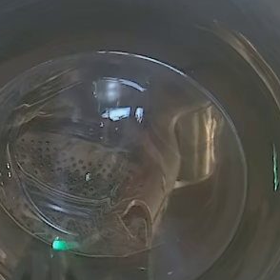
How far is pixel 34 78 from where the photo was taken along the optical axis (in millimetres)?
433

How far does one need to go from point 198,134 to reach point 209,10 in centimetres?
12.7

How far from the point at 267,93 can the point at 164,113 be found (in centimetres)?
9.3

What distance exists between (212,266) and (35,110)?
25.2 cm

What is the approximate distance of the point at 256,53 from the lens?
15.48 inches

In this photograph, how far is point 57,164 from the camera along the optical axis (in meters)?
0.48

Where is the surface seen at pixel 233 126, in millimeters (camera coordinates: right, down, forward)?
(84, -11, 452)

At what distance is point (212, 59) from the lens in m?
0.41

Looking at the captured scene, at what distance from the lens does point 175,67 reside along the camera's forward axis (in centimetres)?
42.6

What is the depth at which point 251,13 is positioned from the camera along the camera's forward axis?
1.229 ft

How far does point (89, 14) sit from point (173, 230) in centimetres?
24.6

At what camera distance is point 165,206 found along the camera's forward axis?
0.50m

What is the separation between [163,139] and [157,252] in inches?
5.29

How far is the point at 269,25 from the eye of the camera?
14.88 inches

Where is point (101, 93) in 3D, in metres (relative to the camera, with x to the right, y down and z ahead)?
(-0.037, -0.043, 0.450)

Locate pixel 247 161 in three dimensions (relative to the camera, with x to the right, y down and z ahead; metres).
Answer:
(0.100, 0.022, 0.468)

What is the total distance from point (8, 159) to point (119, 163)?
4.56 inches

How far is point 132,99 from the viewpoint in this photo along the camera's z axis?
453mm
